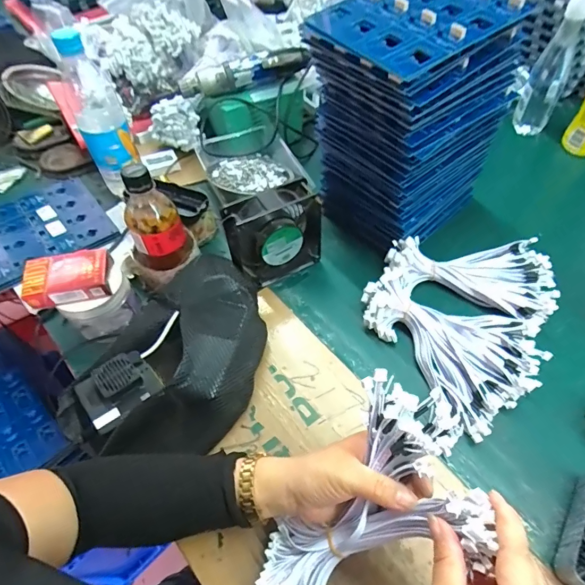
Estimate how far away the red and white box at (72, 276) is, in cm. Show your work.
Endpoints: (19, 288), (112, 267)
Actual size ~ 10.9 cm
Size in the image = sqrt((112 - 19)**2 + (288 - 267)**2) = 95 px
Focal length ~ 400 px
Distance = focal length * actual size / size in the image = 400 * 10.9 / 95 = 45.9 cm
